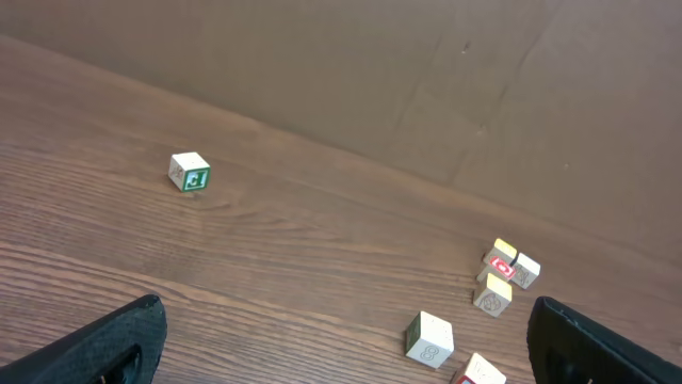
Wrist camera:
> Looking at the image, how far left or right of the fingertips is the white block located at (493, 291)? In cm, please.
Right by 16.7 cm
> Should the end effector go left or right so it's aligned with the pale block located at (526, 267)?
Right
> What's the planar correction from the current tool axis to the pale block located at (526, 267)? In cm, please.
Right by 24.4 cm and down by 21.6 cm
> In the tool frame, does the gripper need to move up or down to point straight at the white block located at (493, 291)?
Down
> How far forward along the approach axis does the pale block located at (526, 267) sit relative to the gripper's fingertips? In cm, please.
About 29.5 cm
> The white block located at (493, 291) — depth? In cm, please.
About 38.0 cm
